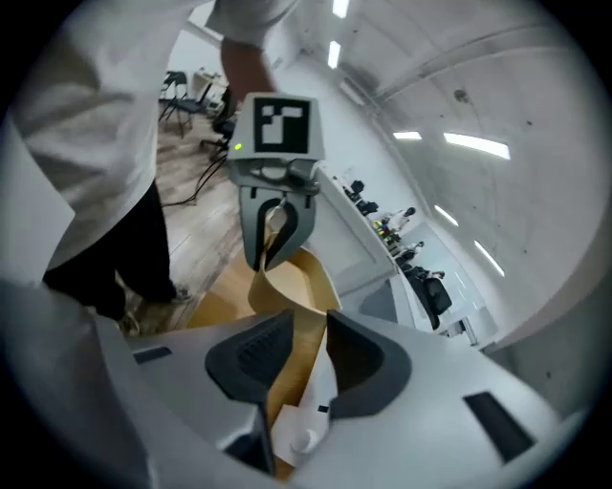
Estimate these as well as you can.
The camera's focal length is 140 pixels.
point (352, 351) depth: 7.0 cm
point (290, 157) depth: 12.8 cm
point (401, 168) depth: 453.7 cm
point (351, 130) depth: 400.8 cm
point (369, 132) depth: 403.7 cm
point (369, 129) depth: 398.7 cm
